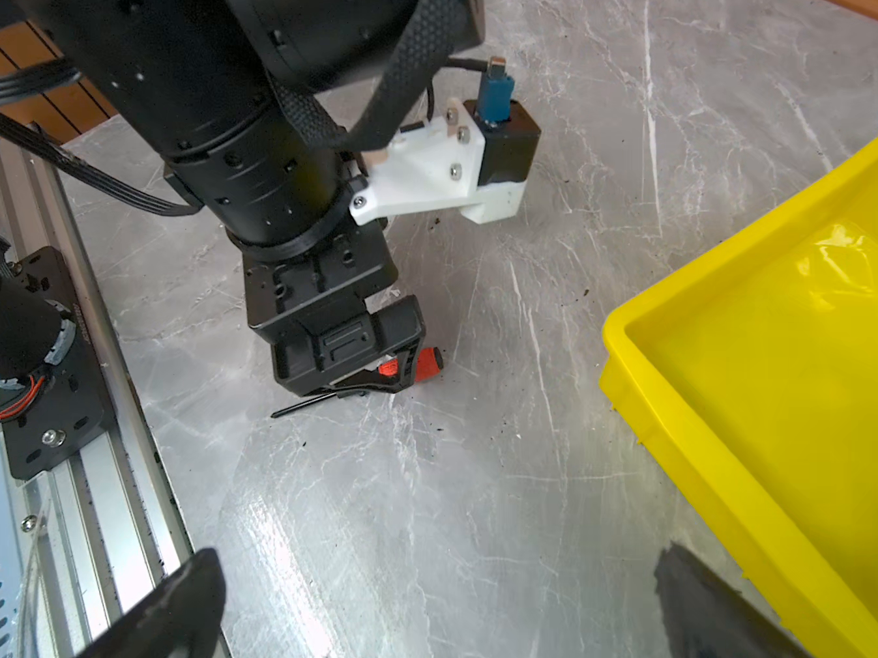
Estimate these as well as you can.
**Would the gripper have to move left or right to meet the yellow bin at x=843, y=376?**
I'd say right.

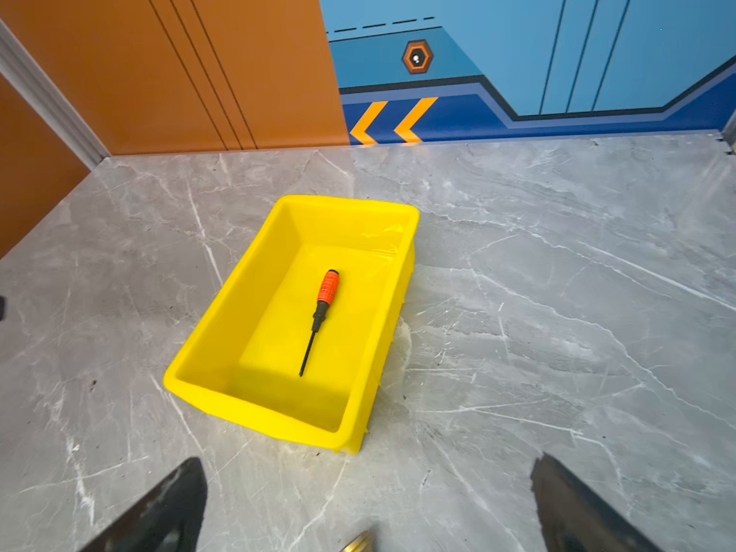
**Would the gripper have to move left or right to meet the screwdriver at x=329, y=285?**
I'd say left.

